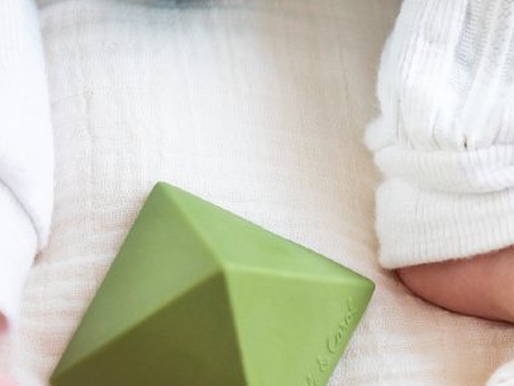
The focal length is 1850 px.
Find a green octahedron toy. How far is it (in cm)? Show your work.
Pixel: (212, 336)
Edge pixels: (76, 333), (348, 341)
Size in the image = √((348 − 76)² + (341 − 333)²) = 272 px
Actual size ≈ 6.6 cm
Depth = focal length × actual size ÷ size in the image = 1850 × 6.6 ÷ 272 = 44.9 cm
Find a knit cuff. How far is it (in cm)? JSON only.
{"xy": [484, 201], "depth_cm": 45.6}
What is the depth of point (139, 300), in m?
0.450
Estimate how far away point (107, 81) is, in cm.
49.8
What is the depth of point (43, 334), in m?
0.467
